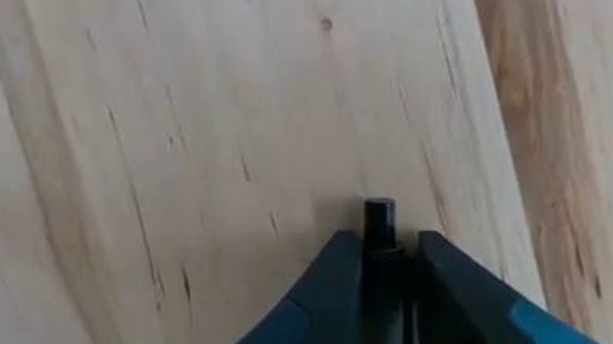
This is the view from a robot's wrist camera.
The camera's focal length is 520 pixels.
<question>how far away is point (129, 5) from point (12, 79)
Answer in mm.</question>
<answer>They're about 24 mm apart.</answer>
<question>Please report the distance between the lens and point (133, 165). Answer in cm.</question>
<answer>The camera is 9.5 cm from point (133, 165).</answer>
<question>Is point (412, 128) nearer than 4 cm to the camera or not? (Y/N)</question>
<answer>N</answer>
